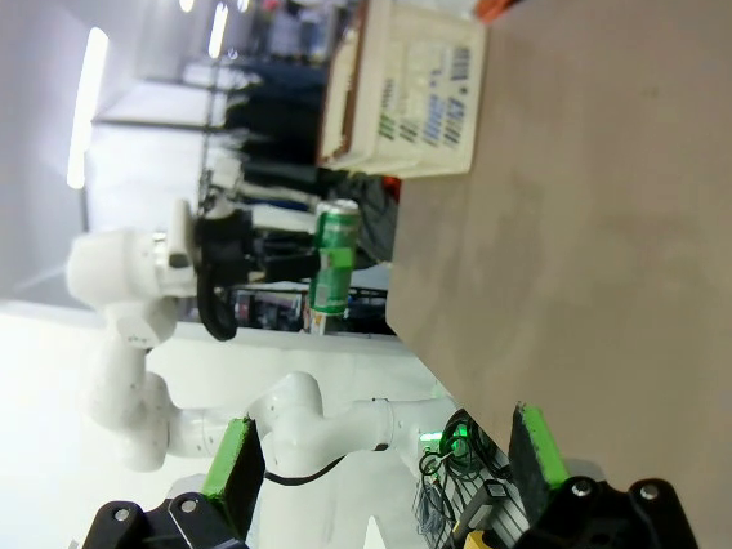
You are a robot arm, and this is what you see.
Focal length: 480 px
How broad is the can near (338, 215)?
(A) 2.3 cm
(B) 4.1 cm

(B)

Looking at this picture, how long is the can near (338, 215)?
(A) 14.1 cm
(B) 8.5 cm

(A)

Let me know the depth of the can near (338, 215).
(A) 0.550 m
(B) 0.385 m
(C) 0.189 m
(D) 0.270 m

(A)

